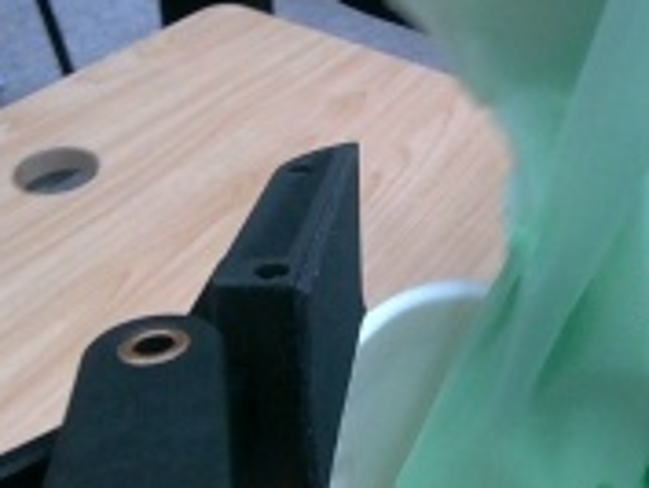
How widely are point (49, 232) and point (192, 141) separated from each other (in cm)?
11.2

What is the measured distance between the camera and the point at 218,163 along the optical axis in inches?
20.36

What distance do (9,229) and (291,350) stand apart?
0.431 meters

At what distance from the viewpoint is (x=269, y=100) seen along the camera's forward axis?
1.878 feet

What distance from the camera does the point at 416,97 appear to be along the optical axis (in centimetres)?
57.5

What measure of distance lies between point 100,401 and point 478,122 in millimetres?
509

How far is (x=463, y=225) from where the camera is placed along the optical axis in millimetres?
468

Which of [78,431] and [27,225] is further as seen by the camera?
[27,225]

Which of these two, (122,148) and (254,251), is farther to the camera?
(122,148)

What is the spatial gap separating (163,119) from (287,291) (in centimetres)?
49.9

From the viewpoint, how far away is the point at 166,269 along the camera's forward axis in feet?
1.459

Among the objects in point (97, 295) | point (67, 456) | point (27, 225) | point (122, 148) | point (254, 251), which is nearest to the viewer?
point (67, 456)

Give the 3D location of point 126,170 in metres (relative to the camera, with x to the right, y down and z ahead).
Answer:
(-0.120, -0.046, 0.512)

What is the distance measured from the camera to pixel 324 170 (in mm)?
99

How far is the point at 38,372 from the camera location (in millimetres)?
395

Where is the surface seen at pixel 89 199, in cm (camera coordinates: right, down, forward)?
(-13.6, -2.7, 49.1)

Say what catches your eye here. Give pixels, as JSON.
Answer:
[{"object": "hanging bag", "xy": [617, 299]}]

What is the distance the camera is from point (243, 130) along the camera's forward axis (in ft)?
1.790
